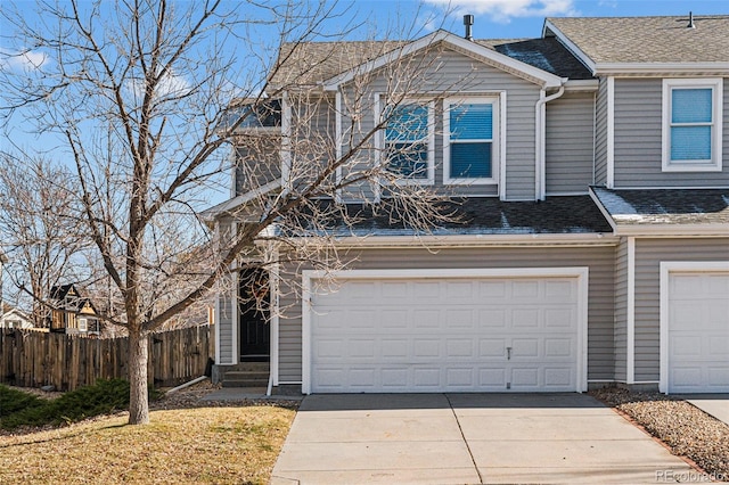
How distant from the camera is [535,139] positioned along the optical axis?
44.4ft

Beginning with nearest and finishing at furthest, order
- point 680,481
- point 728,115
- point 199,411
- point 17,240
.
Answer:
1. point 680,481
2. point 17,240
3. point 199,411
4. point 728,115

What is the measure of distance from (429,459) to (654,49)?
376 inches

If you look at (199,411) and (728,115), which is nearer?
(199,411)

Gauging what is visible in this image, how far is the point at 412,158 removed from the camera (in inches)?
531

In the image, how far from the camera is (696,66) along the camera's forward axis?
13039mm

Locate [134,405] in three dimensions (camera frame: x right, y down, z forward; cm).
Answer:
(-305, 217, 964)

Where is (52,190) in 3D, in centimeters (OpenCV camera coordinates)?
(-442, -74, 1030)

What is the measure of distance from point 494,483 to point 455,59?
860 cm

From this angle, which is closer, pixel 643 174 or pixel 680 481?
pixel 680 481

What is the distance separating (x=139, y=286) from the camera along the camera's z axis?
9211 millimetres

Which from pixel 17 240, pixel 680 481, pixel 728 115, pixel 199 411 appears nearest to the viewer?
pixel 680 481

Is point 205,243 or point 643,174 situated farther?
point 643,174

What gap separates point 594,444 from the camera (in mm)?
8883

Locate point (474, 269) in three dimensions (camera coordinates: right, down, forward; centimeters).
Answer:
(189, 46, 1249)

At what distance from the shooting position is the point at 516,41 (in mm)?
16625

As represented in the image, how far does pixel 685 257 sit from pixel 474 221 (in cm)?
347

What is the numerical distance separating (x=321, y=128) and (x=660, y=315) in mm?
6916

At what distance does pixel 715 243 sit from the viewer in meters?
11.8

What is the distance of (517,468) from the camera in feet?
26.0

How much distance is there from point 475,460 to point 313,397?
14.6 feet

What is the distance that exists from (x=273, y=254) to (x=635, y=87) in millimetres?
7337

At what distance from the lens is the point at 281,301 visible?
12.8 m
